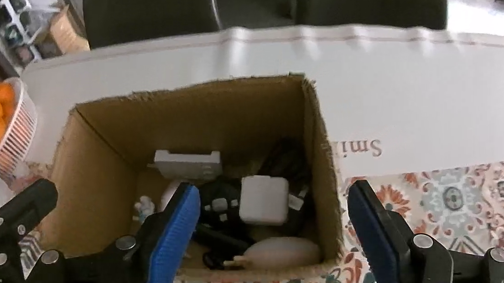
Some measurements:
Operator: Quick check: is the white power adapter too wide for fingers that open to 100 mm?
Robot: No.
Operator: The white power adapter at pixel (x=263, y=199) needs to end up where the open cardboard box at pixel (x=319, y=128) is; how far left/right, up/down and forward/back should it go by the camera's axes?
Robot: Right by 42 mm, up by 67 mm and back by 48 mm.
